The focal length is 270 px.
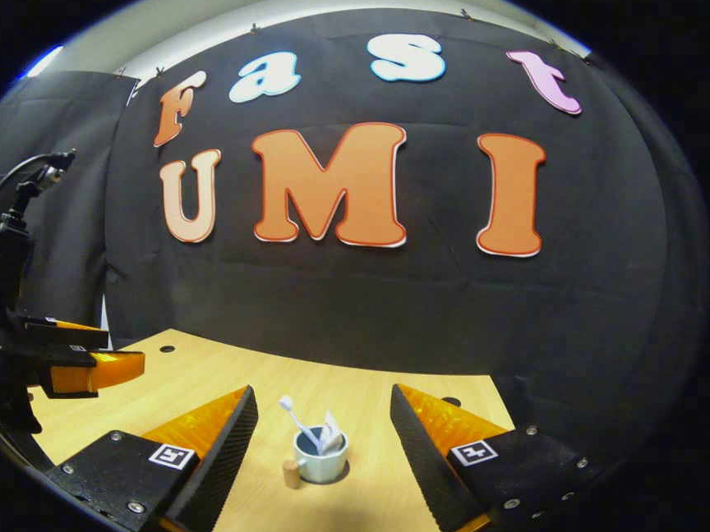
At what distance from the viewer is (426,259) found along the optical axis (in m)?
0.602

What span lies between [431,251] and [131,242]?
104.0 centimetres

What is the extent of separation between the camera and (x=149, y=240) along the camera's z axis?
76.4 cm

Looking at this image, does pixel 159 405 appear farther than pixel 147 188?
No

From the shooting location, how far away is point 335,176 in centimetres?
59.4

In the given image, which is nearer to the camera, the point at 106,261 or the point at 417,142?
the point at 417,142

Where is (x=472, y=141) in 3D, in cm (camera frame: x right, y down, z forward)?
(28.2, -32.7, 50.4)

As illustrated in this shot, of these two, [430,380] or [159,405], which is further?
[430,380]

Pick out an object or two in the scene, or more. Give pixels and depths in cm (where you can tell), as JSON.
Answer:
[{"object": "knobbed handle", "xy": [289, 473], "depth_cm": 26.5}, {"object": "toothpaste tube", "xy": [330, 433]}, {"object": "white toothbrush", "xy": [288, 405]}, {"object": "dark coaster", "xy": [345, 470], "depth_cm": 31.4}]

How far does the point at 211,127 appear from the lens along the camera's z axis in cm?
63.0

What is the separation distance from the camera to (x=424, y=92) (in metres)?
0.493

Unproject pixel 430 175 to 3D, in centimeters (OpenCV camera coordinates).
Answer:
(17.5, -23.2, 54.9)

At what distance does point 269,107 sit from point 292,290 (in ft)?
1.971

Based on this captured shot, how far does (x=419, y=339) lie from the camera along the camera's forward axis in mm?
656

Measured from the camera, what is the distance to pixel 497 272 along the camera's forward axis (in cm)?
56.8

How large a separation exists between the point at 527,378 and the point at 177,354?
1.115 meters

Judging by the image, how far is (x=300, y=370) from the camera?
0.669m

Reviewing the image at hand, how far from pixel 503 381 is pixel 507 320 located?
23.5cm
